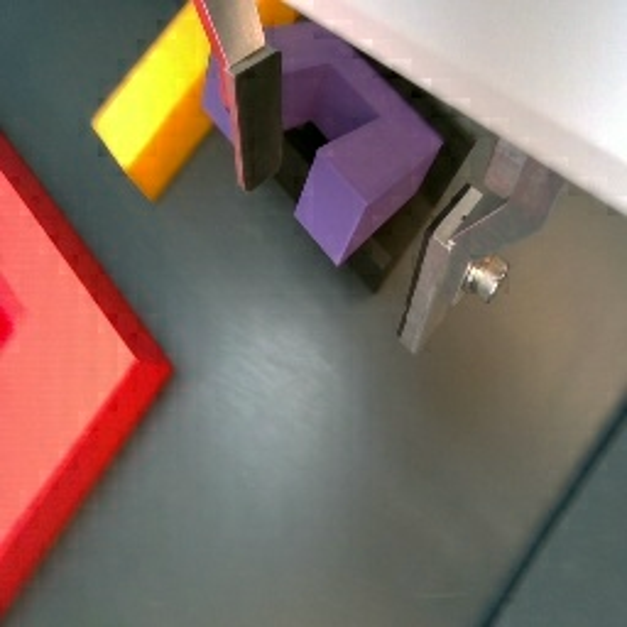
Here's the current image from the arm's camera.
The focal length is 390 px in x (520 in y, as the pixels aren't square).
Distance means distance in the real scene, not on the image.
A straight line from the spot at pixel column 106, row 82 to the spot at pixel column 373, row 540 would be 31.4 cm long.
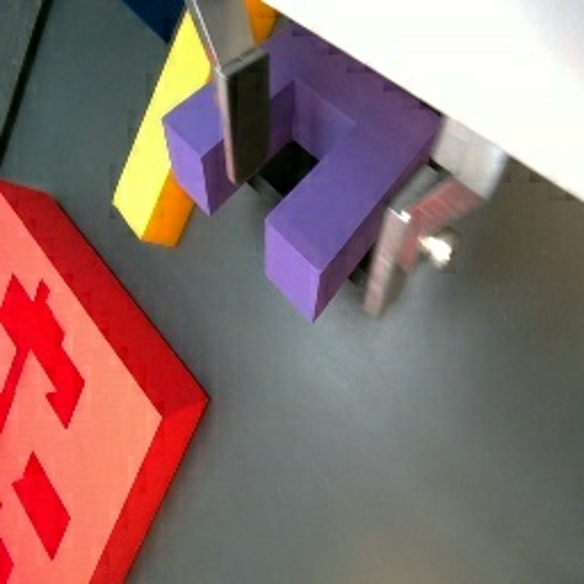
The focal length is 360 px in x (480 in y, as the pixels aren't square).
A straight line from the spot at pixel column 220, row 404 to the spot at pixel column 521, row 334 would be 19.6 cm long.
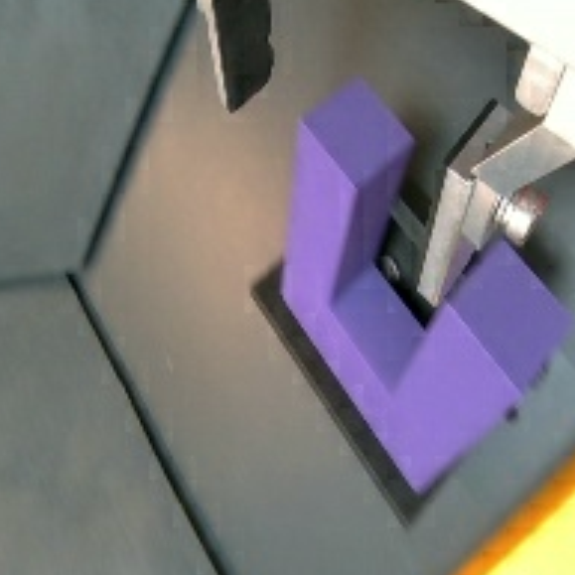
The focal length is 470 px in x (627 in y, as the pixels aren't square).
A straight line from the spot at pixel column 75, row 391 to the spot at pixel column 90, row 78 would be 17.5 cm long.
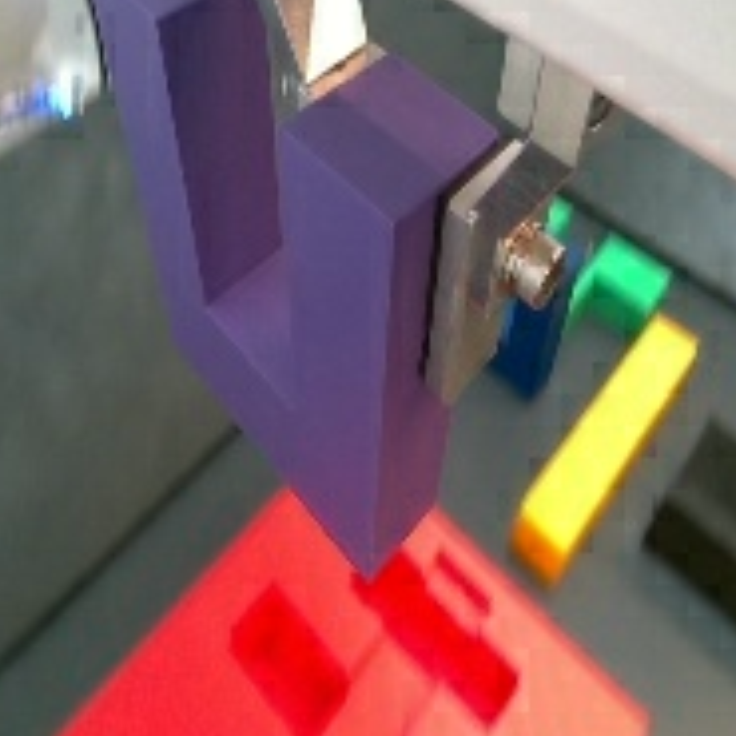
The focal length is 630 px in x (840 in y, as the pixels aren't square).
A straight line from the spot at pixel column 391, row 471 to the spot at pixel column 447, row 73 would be 53.6 cm long.
